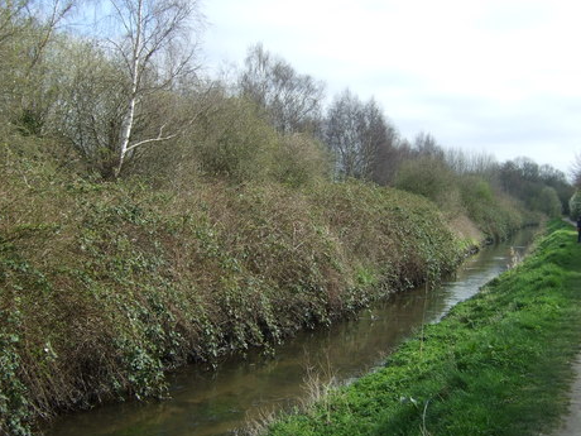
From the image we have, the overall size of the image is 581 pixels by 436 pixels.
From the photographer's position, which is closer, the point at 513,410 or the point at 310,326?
the point at 513,410

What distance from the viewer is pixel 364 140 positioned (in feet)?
197

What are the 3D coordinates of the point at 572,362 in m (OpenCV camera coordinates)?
(3.80, 1.94, 8.65)

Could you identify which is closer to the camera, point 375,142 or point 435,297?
point 435,297

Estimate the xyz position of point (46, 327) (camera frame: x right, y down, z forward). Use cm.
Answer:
(-330, 148, 852)

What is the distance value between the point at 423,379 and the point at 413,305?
10.6m

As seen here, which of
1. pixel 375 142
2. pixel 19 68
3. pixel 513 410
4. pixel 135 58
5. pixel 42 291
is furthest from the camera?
pixel 375 142

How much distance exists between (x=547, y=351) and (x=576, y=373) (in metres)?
1.10

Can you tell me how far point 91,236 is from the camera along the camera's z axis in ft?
31.4

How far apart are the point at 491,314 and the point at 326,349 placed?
382 centimetres

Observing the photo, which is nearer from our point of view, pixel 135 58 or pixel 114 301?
pixel 114 301

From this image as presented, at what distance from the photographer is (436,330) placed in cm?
1351

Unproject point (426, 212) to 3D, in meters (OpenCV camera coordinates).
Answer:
(6.33, -0.24, 29.88)

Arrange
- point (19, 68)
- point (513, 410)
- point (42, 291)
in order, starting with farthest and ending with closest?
point (19, 68) > point (42, 291) > point (513, 410)

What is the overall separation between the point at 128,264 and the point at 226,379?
284cm

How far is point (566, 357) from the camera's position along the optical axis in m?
8.90

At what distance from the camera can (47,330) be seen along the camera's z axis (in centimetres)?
848

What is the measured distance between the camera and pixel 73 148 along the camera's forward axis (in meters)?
18.8

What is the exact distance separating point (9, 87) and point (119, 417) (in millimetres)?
7450

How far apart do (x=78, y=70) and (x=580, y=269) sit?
1670 centimetres

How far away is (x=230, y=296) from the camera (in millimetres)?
12199

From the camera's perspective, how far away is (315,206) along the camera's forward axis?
767 inches

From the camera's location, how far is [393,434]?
673cm
